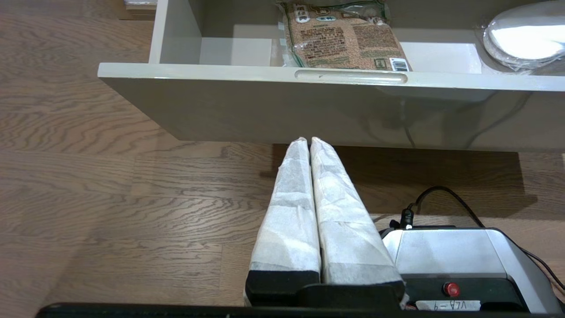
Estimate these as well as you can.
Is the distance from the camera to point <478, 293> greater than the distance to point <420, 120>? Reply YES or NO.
YES.
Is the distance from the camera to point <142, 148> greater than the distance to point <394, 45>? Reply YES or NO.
YES.
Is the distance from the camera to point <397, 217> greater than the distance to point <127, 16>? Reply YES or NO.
NO.
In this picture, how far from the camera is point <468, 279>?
60.8 centimeters or so.
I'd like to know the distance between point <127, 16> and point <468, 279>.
Straight line: 132.1 centimeters.
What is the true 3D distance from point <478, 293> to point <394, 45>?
They're about 53.1 centimeters apart.
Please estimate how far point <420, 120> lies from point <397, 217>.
That's roughly 55.0 centimeters.
